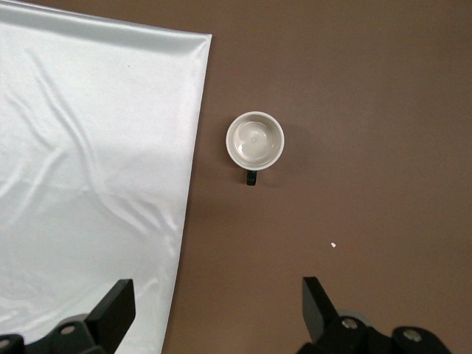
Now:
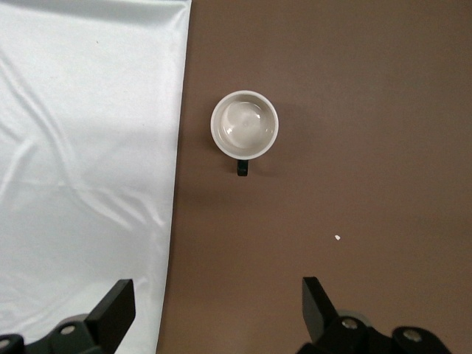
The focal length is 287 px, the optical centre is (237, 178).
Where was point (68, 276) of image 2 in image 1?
[84, 275]
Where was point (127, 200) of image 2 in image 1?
[144, 205]
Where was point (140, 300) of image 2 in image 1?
[150, 300]
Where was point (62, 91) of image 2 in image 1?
[93, 107]
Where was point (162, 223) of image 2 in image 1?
[175, 227]
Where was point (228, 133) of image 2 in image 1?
[239, 148]
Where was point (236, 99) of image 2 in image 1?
[247, 118]
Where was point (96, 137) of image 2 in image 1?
[121, 148]
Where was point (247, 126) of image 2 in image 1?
[255, 142]
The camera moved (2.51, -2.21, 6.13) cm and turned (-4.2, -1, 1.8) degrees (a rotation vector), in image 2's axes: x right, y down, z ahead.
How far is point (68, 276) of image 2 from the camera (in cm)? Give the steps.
In image 1: (84, 275)
Lens distortion: small
Without the rotation = (84, 275) rotated by (4.2, 1, -1.8) degrees = (96, 256)
Disparity in x = 96 - 68 = 28 px
Pixels from centre = 96 - 237 = -141 px
Depth = (focal length * move right - pixels from centre * move ahead) / disparity = (287 * 2.51 - (-141) * 6.13) / 28 = (720.37 - (-864.33)) / 28 = 1584.7 / 28 = 56.6 cm
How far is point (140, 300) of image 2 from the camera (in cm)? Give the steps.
In image 1: (150, 300)
Lens distortion: small
Without the rotation = (150, 300) rotated by (4.2, 1, -1.8) degrees = (161, 278)
Disparity in y = 278 - 300 = -22 px
Pixels from centre = 278 - 178 = 100 px
Depth = (focal length * move down - pixels from centre * move ahead) / disparity = (287 * (-2.21) - 100 * 6.13) / (-22) = (-634.27 - 613) / (-22) = -1247.27 / (-22) = 56.7 cm
